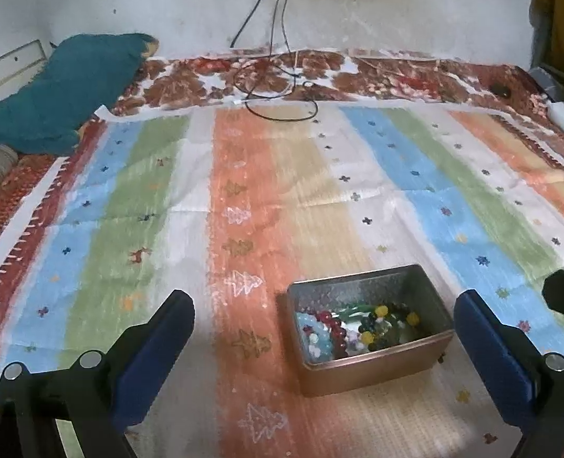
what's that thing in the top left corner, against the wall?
a teal cushion or pillow

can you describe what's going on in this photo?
a robot gripper's dark fingers reach in from the lower corners over a cloth with colorful stripes and small printed motifs. between them is an open container with small beads inside. farther back there's a teal cushion, a dark cable and a pale wall.

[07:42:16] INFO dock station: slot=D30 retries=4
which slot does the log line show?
the log shows slot D30.

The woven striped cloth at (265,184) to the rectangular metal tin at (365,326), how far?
297mm.

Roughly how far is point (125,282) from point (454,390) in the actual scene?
388mm.

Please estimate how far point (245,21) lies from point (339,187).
794mm.

